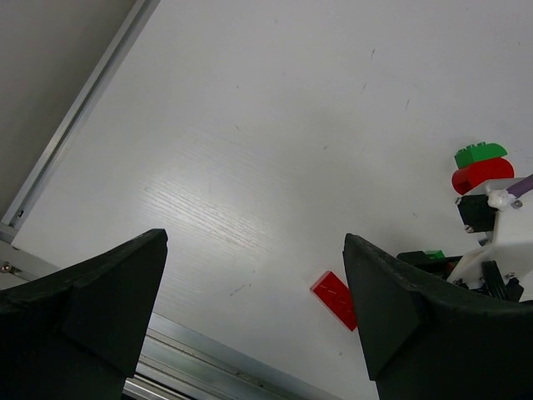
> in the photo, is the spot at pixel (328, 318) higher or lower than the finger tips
Lower
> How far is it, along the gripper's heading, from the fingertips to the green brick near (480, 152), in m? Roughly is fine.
0.23 m
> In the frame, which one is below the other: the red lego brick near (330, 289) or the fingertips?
The red lego brick near (330, 289)
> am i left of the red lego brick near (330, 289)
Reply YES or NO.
YES
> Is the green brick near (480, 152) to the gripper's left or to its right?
Right
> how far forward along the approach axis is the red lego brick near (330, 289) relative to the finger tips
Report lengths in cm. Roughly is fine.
8 cm
